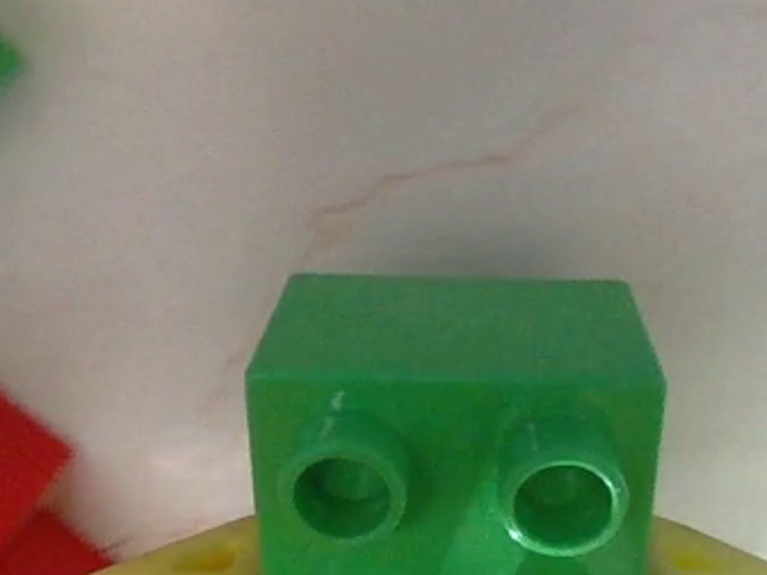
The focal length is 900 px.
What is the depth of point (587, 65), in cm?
9.0
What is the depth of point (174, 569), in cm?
7.9
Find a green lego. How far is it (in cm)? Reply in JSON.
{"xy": [457, 434], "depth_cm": 7.0}
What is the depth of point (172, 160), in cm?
9.6
